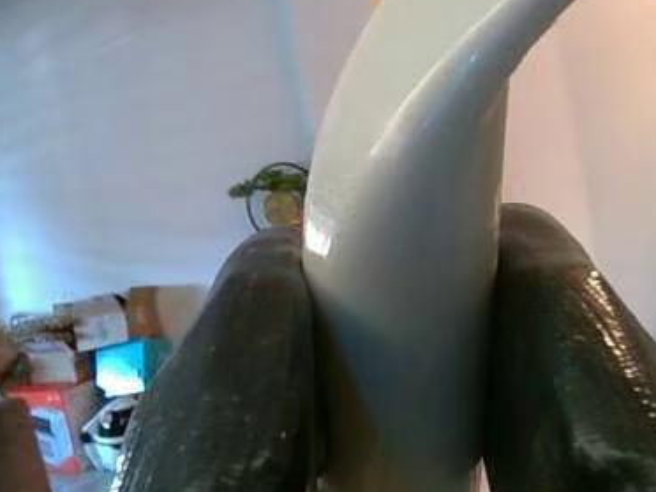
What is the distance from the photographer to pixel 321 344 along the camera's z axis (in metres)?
0.076

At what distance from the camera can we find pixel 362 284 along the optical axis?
2.82 inches

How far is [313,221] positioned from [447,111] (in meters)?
0.019

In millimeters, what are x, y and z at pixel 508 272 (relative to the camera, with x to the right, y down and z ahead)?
(19, 3, 74)

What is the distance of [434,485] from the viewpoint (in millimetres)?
85

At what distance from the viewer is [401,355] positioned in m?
0.075

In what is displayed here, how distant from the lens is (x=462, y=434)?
8.2 cm

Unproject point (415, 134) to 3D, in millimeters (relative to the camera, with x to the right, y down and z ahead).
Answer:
(8, -10, 65)

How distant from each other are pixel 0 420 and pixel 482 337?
0.947 m

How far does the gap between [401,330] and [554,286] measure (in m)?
0.016

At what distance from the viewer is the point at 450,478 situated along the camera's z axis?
0.085 m

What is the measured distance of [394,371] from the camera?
0.248ft

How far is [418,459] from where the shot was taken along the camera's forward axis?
0.082 m

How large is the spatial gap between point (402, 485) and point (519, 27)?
0.174 ft

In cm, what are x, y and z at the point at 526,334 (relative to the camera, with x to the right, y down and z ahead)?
(1.9, 0.8, 6.8)

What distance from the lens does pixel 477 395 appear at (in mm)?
79
